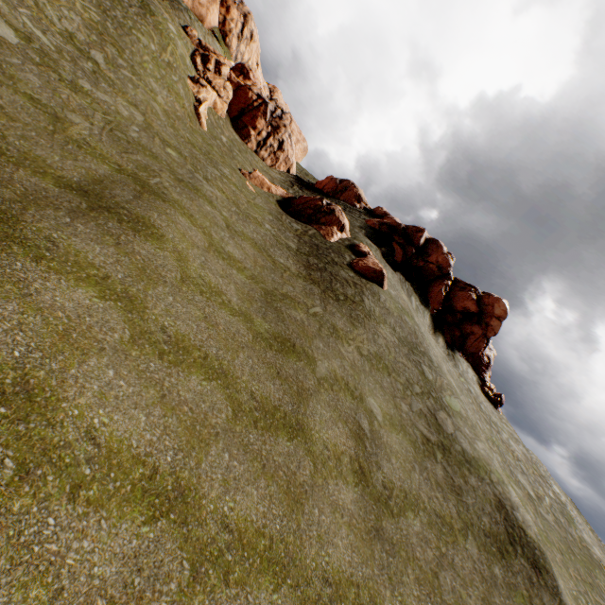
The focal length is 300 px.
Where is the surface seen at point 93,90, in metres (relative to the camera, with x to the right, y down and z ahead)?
(-9.37, -9.50, 13.54)

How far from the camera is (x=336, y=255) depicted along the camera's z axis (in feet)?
70.6

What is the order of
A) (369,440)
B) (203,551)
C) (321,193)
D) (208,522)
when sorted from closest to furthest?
(203,551), (208,522), (369,440), (321,193)

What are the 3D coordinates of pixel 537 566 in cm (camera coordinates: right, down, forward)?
(998, 1123, 1285)

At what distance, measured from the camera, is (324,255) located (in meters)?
20.7

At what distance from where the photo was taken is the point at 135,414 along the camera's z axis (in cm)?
564

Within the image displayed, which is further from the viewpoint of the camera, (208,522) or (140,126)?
(140,126)

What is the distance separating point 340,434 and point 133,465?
704 cm

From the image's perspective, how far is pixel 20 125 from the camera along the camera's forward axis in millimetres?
9008

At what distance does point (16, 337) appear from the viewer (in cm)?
476

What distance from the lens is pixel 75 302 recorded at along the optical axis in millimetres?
5969

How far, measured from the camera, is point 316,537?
23.9 ft

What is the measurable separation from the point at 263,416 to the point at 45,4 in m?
20.9

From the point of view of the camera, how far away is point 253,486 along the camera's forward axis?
6.82 m

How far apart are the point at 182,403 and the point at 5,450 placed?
303cm

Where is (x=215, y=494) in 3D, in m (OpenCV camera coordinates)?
(-1.73, 3.82, 6.00)

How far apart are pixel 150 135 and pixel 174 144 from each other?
5.99 feet

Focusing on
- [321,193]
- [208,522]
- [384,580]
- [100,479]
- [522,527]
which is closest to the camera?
[100,479]

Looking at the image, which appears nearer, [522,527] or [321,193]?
[522,527]

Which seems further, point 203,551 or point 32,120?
point 32,120

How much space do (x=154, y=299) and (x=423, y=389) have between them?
50.3 ft

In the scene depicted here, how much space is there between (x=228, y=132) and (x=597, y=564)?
45190 millimetres

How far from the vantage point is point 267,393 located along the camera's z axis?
910 centimetres
